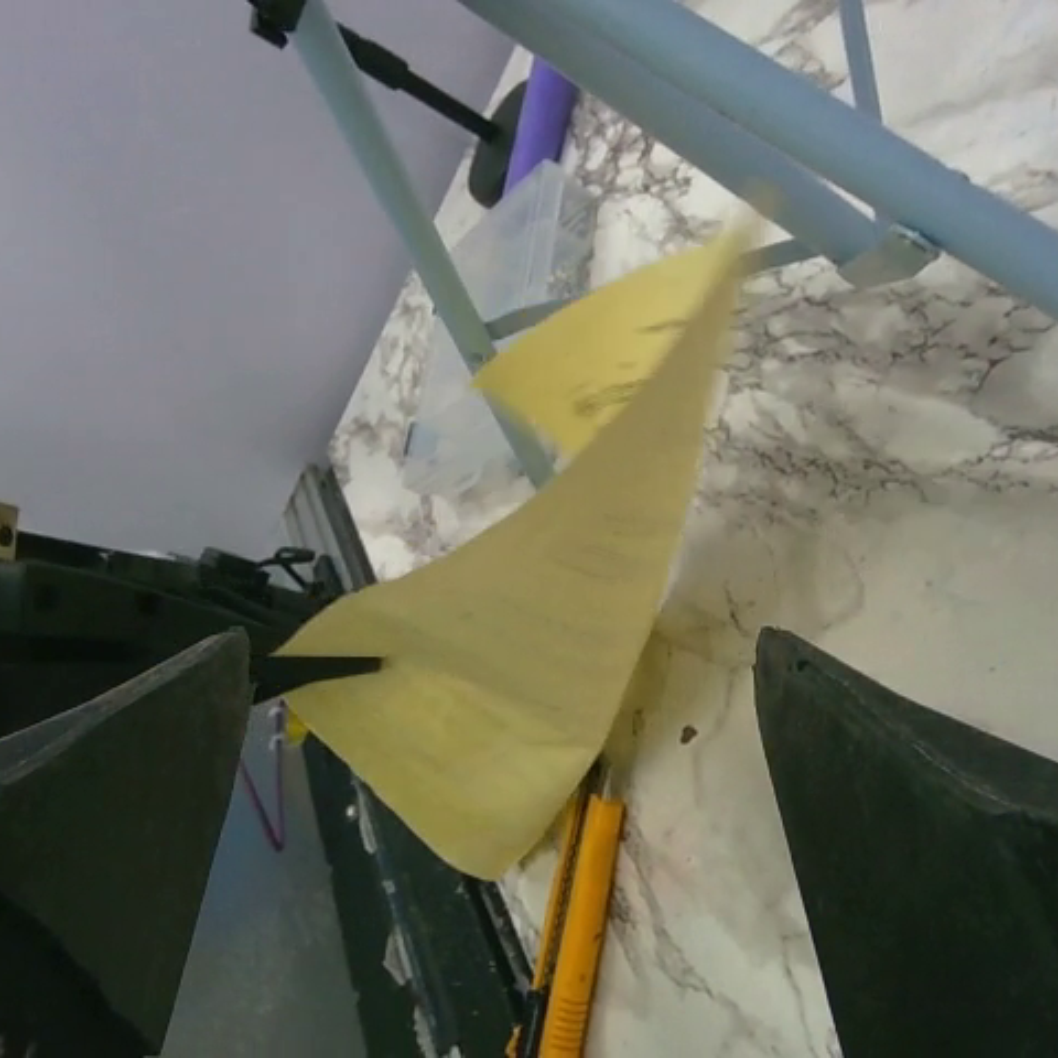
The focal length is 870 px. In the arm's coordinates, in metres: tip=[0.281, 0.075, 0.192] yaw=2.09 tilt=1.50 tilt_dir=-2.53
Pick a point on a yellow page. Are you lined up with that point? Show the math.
Yellow page: at (510, 640)
Going straight down, the gripper lands at: (1034, 814)
Offset right in the picture ≈ -0.105 m
Offset up in the picture ≈ 0.067 m
Picture right, in the arm's axes = (cos(yaw), sin(yaw)) = (cos(2.09), sin(2.09)) = (-0.496, 0.868)
Picture up, in the arm's axes = (-sin(yaw), cos(yaw)) = (-0.868, -0.496)
Move = offset right * picture right + offset up * picture up = -0.105 * (-0.496, 0.868) + 0.067 * (-0.868, -0.496) = (-0.006, -0.124) m
New position = tip + move = (0.281, 0.075) + (-0.006, -0.124) = (0.275, -0.049) m
Length of the move = sqrt((-0.006)^2 + (-0.124)^2) = 0.124 m
Lined up (within 0.02 m)? 0.124 >= 0.02, so no
